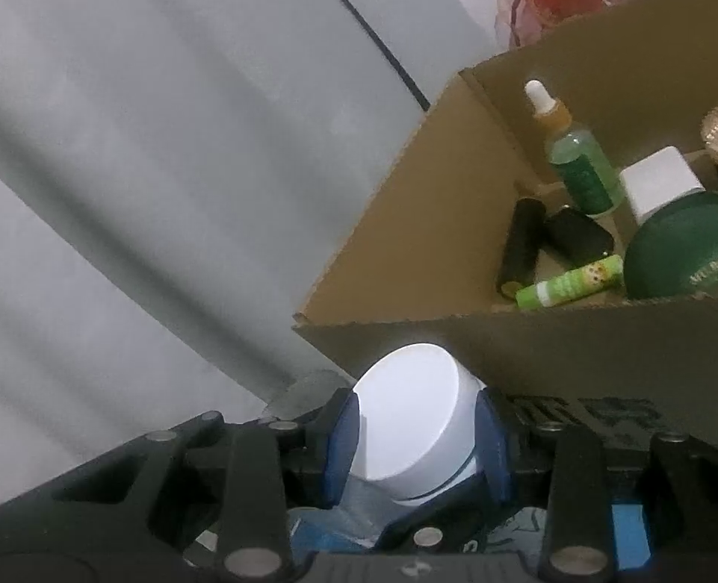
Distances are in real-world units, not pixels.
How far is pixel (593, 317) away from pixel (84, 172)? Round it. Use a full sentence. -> A straight line from pixel (593, 317) to pixel (84, 172) would be 102cm long.
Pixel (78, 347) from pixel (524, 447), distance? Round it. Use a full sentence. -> Measured point to point, pixel (78, 347) and pixel (524, 447) are 106cm apart.
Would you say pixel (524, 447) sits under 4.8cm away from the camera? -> no
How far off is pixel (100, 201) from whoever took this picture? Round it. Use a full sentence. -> Pixel (100, 201) lies at roughly 98cm from the camera.
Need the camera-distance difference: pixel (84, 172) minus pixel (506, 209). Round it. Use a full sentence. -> Along the viewing axis, pixel (84, 172) lies beyond pixel (506, 209) by 57cm.
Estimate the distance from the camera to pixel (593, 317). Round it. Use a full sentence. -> The range from the camera to pixel (593, 317) is 15cm.
